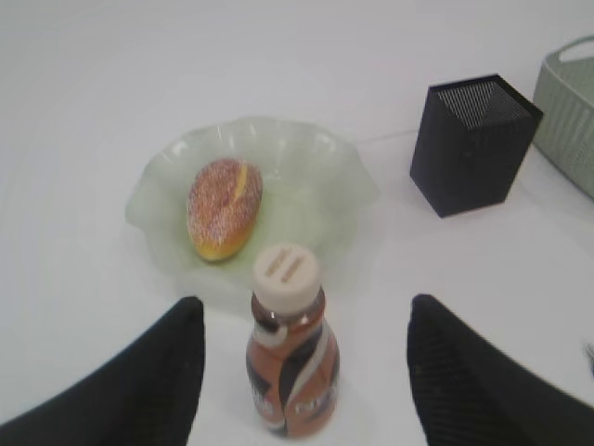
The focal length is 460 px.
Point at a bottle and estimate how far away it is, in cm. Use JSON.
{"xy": [293, 358], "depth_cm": 23.6}
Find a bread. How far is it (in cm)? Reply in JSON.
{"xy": [225, 194], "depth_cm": 39.5}
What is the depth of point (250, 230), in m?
0.415
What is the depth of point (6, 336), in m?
0.370
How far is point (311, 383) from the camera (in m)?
0.253
